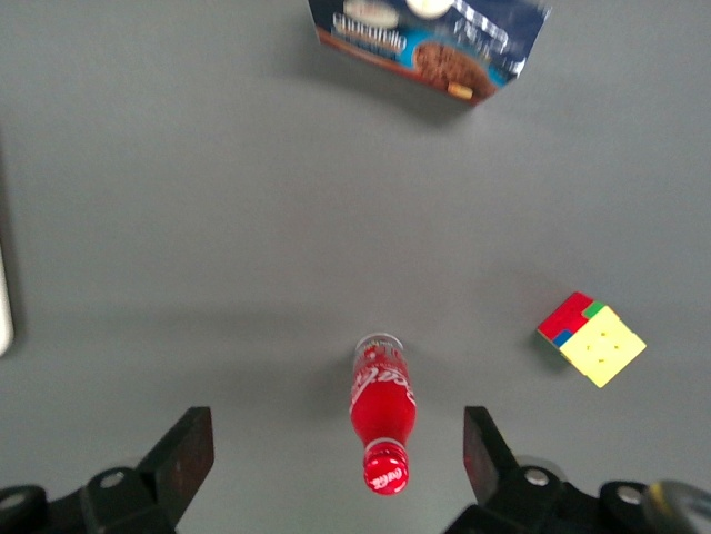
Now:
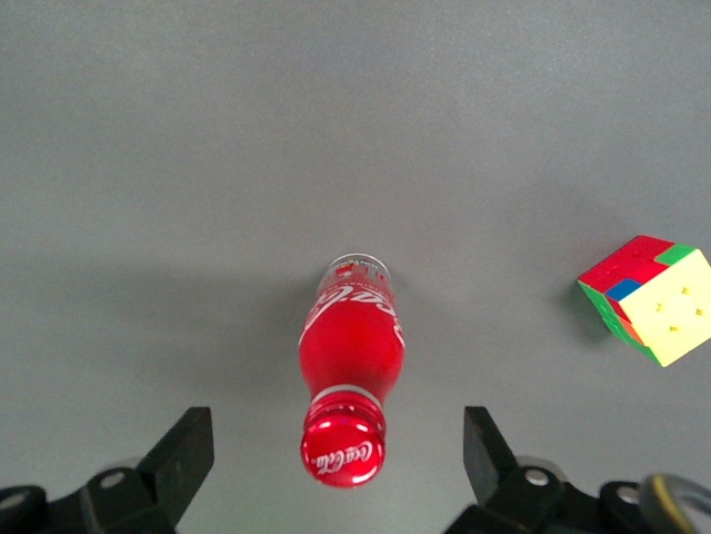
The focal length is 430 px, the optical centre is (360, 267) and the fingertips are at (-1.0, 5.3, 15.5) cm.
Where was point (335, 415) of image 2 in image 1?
[379, 456]
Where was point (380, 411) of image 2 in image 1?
[403, 450]
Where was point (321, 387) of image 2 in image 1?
[369, 440]
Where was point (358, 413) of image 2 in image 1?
[391, 453]
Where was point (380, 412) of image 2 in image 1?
[403, 451]
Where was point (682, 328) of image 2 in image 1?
[607, 360]
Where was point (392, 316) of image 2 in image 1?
[405, 386]
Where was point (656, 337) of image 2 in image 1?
[590, 368]
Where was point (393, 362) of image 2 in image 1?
[409, 418]
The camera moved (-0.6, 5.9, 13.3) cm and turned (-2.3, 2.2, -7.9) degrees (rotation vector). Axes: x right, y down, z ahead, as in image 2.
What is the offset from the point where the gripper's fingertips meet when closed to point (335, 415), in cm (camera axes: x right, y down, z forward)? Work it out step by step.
Same point in image 1: (379, 456)
Lens distortion: small
Corrected for the turn = (379, 456) rotated by (2.3, -2.2, 7.9) degrees = (338, 436)
Disparity in y = 436 - 415 = 21 px
Pixels from centre = 436 - 267 = 169 px
Depth = (focal length · move down - pixels from centre · move ahead) / disparity = (430 · 5.9 - 169 · 13.3) / 21 = (2537 - 2247.7) / 21 = 289.3 / 21 = 13.8 cm
Right of the camera = (x - centre x) · depth / focal length = (335 - 360) · 13.8 / 430 = -0.8 cm
Down from the camera = (y - centre y) · depth / focal length = (415 - 267) · 13.8 / 430 = 4.7 cm
Offset = (right, down, depth) - fingertips = (-0.8, 4.7, 13.8) - (-1.0, 5.3, 15.5) = (0.2, -0.6, -1.7) cm
Would closing now pinch that exact spot? yes
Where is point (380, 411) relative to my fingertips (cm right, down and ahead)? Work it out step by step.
Same point in image 1: (403, 450)
Lens distortion: small
Corrected for the turn = (403, 450) rotated by (2.3, -2.2, 7.9) degrees = (362, 433)
Disparity in y = 433 - 411 = 22 px
Pixels from centre = 433 - 267 = 166 px
Depth = (focal length · move down - pixels from centre · move ahead) / disparity = (430 · 5.9 - 166 · 13.3) / 22 = (2537 - 2207.8) / 22 = 329.2 / 22 = 15.0 cm
Right of the camera = (x - centre x) · depth / focal length = (380 - 360) · 15.0 / 430 = 0.7 cm
Down from the camera = (y - centre y) · depth / focal length = (411 - 267) · 15.0 / 430 = 5.0 cm
Offset = (right, down, depth) - fingertips = (0.7, 5.0, 15.0) - (-1.0, 5.3, 15.5) = (1.7, -0.3, -0.5) cm
Would closing now pinch that exact spot? yes
